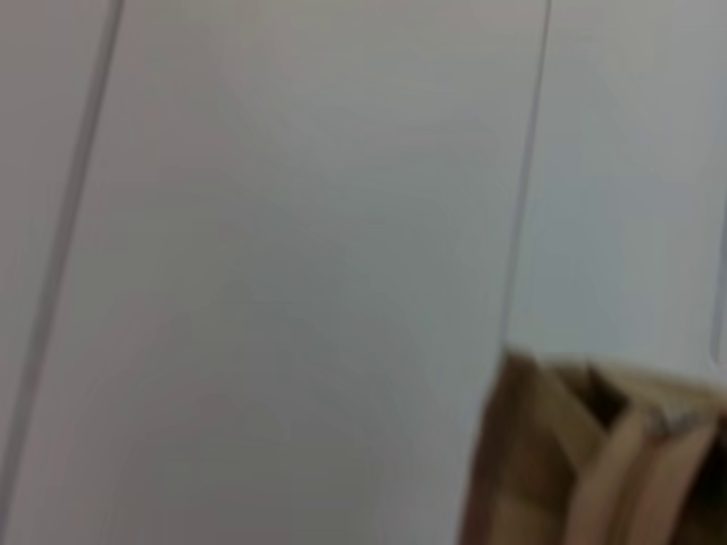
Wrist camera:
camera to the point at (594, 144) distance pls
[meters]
0.743m from the camera.
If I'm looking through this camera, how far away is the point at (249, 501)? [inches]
18.8in or so.
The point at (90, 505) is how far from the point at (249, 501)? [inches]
I get 4.3in.
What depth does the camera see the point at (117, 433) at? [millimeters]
The depth is 419mm.
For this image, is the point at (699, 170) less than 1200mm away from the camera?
Yep.
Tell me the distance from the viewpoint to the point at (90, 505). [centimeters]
Roughly 40.8cm from the viewpoint.
